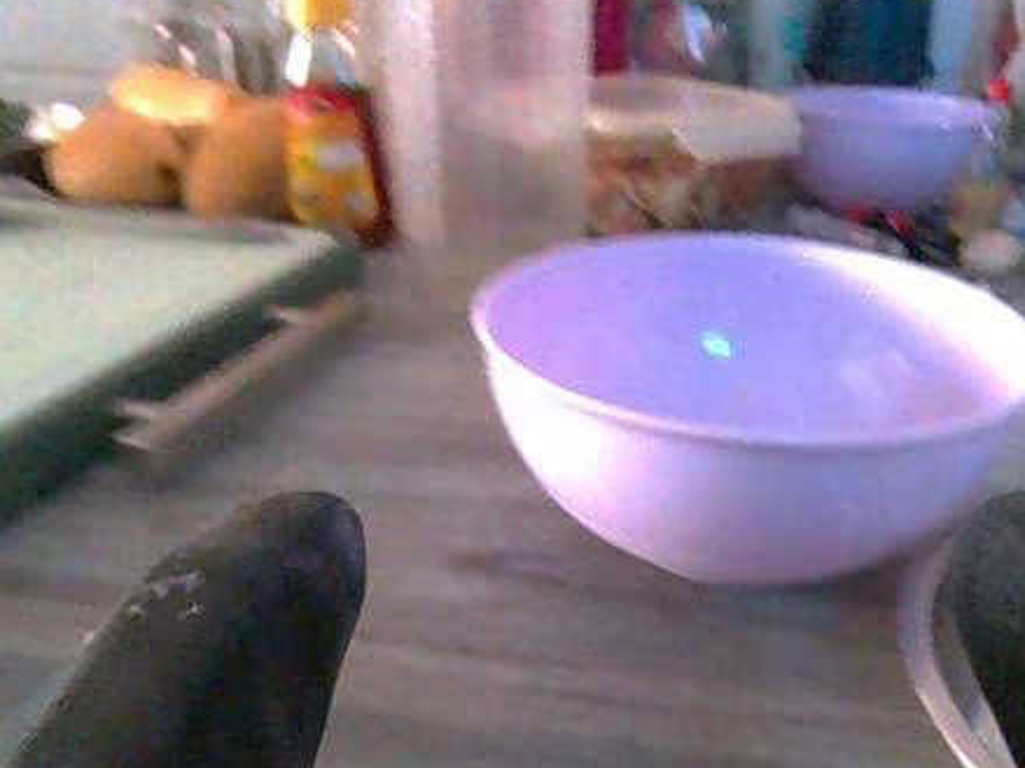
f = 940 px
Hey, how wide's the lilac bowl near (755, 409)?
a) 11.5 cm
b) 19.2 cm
a) 11.5 cm
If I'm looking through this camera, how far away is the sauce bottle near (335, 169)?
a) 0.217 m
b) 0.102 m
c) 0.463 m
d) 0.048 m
c) 0.463 m
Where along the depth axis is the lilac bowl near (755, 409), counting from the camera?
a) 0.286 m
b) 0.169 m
a) 0.286 m
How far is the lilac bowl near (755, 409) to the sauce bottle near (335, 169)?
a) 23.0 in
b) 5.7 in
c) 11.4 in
c) 11.4 in
